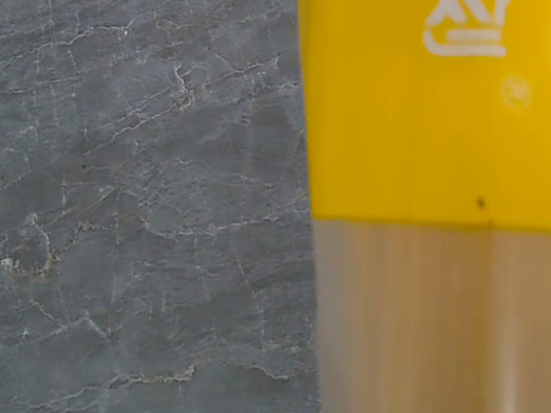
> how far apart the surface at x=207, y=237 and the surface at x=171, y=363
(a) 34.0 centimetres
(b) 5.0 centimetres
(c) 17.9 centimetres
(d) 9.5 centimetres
(b)
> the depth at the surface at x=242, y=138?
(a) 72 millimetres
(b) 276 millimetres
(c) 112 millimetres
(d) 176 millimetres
(b)
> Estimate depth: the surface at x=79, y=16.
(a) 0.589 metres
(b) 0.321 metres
(b)
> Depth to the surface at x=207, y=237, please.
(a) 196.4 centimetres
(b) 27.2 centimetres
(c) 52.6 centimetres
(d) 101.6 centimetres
(b)
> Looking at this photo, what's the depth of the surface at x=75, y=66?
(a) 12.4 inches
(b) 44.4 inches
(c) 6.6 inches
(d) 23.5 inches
(a)
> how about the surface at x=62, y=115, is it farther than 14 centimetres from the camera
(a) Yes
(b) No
(a)
